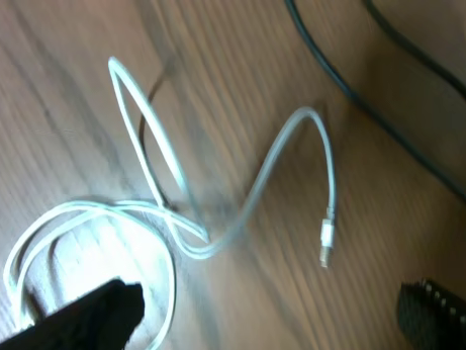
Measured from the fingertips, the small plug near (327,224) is 12.4cm away.
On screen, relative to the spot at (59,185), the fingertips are lower.
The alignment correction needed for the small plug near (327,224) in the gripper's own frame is 3.6cm to the right and 4.6cm down.
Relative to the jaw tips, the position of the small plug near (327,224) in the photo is higher.
